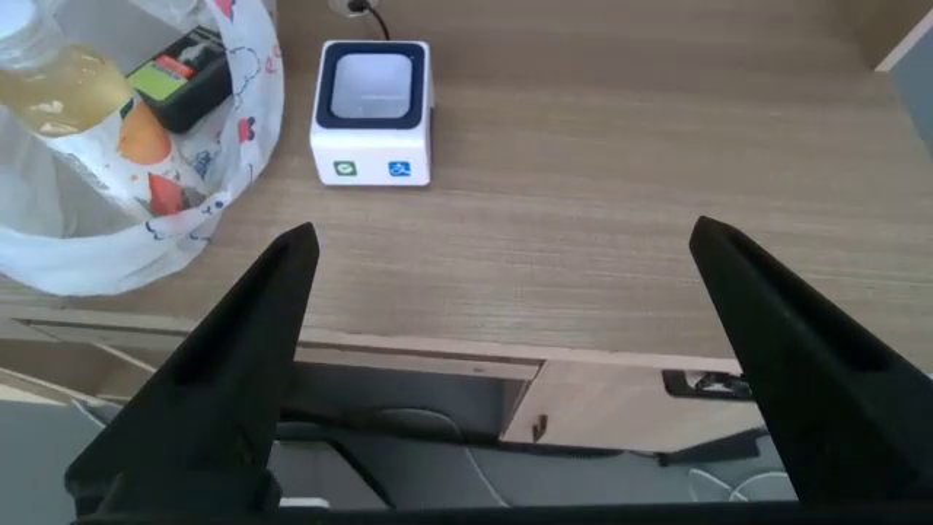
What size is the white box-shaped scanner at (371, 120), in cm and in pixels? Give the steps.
Actual size ~ 12.4 cm
Endpoints: (371, 183), (373, 40)
Size in the image = sqrt((373 - 371)**2 + (183 - 40)**2) = 143 px
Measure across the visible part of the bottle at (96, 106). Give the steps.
Actual size ~ 6.2 cm
Endpoints: (56, 151), (123, 76)
Size in the image = sqrt((123 - 56)**2 + (151 - 76)**2) = 101 px
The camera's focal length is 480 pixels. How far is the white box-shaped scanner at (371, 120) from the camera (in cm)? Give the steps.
Depth = focal length * actual size / size in the image = 480 * 12.4 / 143 = 41.6 cm
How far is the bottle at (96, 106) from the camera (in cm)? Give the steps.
Depth = focal length * actual size / size in the image = 480 * 6.2 / 101 = 29.5 cm
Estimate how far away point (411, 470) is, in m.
0.976
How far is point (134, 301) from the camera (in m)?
0.365
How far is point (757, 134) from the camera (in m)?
0.474
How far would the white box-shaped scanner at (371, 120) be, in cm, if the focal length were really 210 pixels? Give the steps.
Depth = focal length * actual size / size in the image = 210 * 12.4 / 143 = 18.2 cm
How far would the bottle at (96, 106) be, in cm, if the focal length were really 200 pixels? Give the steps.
Depth = focal length * actual size / size in the image = 200 * 6.2 / 101 = 12.3 cm
